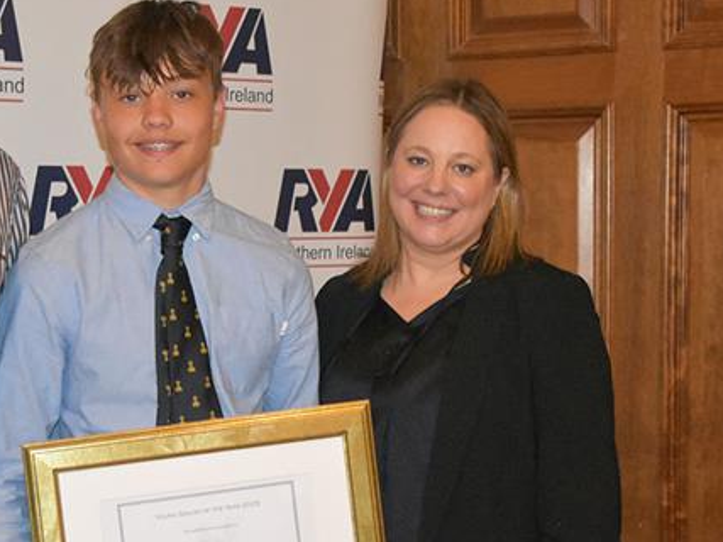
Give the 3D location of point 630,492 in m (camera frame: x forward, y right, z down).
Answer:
(3.61, 0.70, 0.58)

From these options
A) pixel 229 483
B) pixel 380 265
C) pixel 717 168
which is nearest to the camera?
pixel 229 483

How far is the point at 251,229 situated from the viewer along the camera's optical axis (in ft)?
7.97

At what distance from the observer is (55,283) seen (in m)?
2.16

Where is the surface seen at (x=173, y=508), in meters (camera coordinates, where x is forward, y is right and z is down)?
(2.15, -0.30, 0.38)

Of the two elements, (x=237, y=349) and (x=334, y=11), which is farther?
(x=334, y=11)

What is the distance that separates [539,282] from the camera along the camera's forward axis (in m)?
2.39

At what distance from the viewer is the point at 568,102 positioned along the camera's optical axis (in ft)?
12.0

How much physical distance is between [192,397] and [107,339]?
0.17 meters

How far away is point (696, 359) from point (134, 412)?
1834mm

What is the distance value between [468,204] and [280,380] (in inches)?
18.2

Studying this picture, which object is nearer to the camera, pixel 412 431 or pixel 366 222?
pixel 412 431

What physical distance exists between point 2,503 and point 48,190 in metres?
1.24

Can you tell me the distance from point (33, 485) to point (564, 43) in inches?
84.6

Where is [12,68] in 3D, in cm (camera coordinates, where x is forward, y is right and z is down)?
(315, -82, -48)

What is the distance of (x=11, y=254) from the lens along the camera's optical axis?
91.9 inches

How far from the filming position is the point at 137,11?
230cm

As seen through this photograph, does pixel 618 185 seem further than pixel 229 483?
Yes

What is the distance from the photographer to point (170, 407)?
2200 millimetres

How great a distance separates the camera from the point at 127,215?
2.27 m

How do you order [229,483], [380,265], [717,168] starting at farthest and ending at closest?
[717,168] → [380,265] → [229,483]

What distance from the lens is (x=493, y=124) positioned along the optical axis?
2.50m

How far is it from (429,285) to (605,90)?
1.32 m
